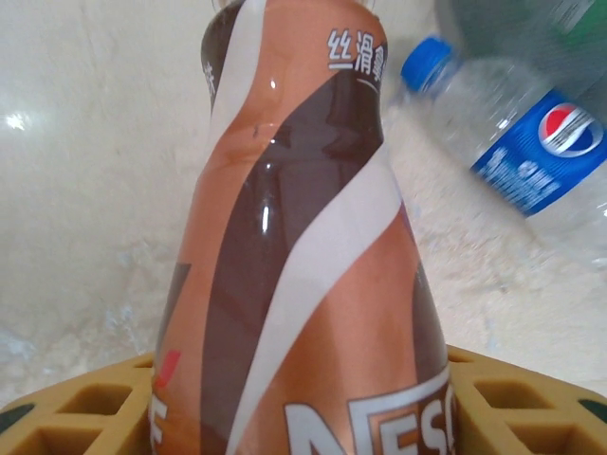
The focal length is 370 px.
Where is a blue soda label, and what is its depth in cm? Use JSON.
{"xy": [555, 146], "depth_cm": 17.8}
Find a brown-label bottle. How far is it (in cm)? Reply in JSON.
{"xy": [302, 343], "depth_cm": 5.5}
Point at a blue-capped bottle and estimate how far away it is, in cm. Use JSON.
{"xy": [534, 144], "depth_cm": 18.2}
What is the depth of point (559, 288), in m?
0.222
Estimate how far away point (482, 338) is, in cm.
20.8
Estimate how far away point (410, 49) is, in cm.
25.0
